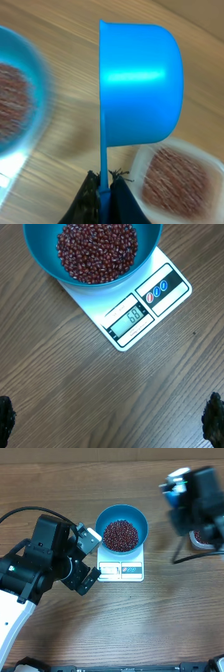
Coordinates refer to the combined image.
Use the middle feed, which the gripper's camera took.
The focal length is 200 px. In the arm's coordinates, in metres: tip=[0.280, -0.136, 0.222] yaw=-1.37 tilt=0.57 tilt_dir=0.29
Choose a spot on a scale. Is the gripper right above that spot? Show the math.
Scale: at (152, 302)
Going straight down, the gripper lands at: (118, 373)
Error right in the picture ≈ 0.051 m
Error up in the picture ≈ 0.110 m
Picture right, in the arm's axes = (cos(yaw), sin(yaw)) = (cos(-1.37), sin(-1.37)) = (0.199, -0.980)
Picture up, in the arm's axes = (-sin(yaw), cos(yaw)) = (0.980, 0.199)
Move = error right · picture right + error up · picture up = 0.051 · (0.199, -0.980) + 0.110 · (0.980, 0.199) = (0.118, -0.028) m
Goal = tip + move = (0.280, -0.136) + (0.118, -0.028) = (0.398, -0.164) m
Distance to move = √(0.118² + (-0.028)²) = 0.121 m
Lined up (within 0.02 m)? 0.121 ≥ 0.02, so no
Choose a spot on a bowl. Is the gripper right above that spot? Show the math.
Bowl: at (42, 261)
Going straight down, the gripper lands at: (118, 373)
Error right in the picture ≈ -0.094 m
Error up in the picture ≈ 0.143 m
Picture right, in the arm's axes = (cos(yaw), sin(yaw)) = (cos(-1.37), sin(-1.37)) = (0.199, -0.980)
Picture up, in the arm's axes = (-sin(yaw), cos(yaw)) = (0.980, 0.199)
Move = error right · picture right + error up · picture up = -0.094 · (0.199, -0.980) + 0.143 · (0.980, 0.199) = (0.121, 0.121) m
Goal = tip + move = (0.280, -0.136) + (0.121, 0.121) = (0.401, -0.015) m
Distance to move = √(0.121² + 0.121²) = 0.171 m
Lined up (within 0.02 m)? 0.171 ≥ 0.02, so no
